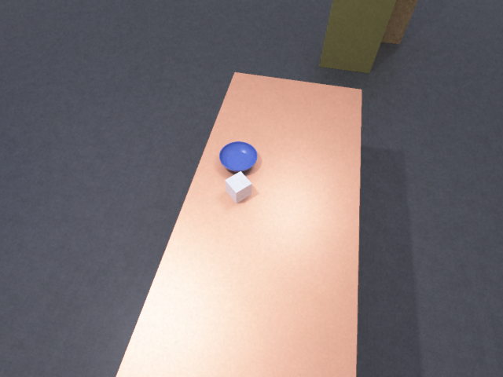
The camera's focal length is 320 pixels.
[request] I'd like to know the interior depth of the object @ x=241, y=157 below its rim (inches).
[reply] 1.0 in
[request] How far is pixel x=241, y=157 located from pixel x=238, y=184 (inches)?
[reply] 6.4 in
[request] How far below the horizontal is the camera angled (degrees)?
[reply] 55°
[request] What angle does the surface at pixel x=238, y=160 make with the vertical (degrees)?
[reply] 90°
